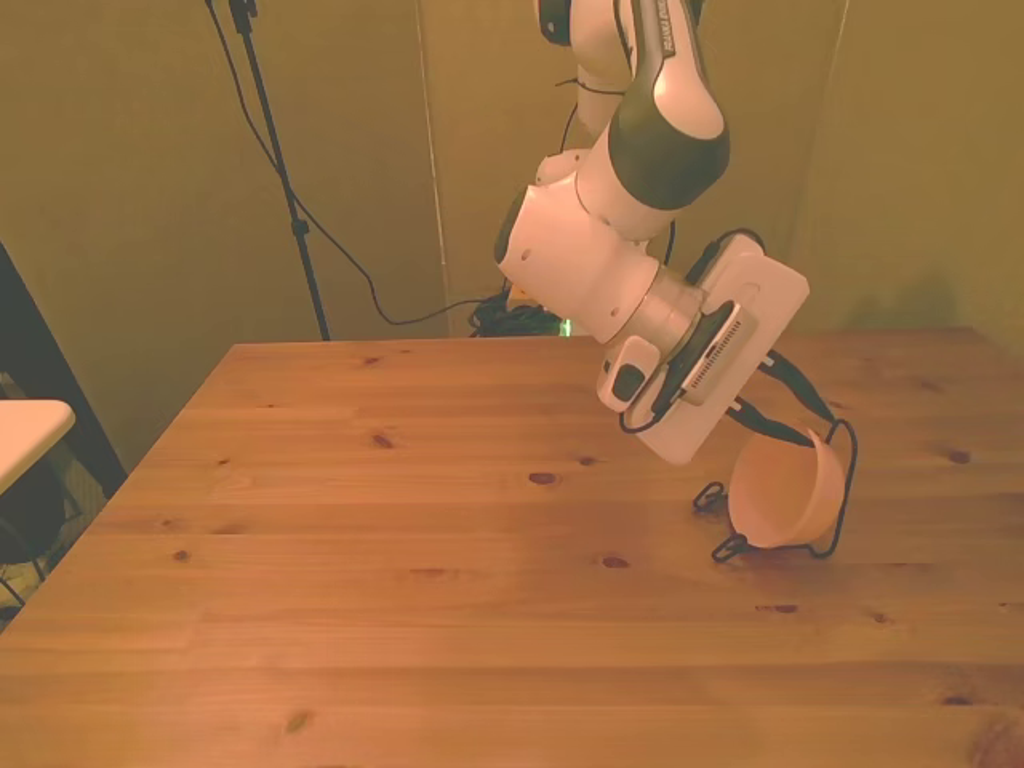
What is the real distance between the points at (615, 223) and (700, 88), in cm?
12.1
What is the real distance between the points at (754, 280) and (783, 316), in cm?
4.0
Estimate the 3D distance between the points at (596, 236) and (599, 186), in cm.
4.7
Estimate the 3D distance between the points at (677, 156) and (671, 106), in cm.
3.7
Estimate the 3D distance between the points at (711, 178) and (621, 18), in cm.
20.0
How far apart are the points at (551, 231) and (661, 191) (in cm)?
9.1
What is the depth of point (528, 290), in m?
0.54
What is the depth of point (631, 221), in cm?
53.6
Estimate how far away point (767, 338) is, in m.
0.55
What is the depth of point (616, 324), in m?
0.53
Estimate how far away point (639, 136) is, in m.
0.48
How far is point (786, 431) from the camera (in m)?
0.57
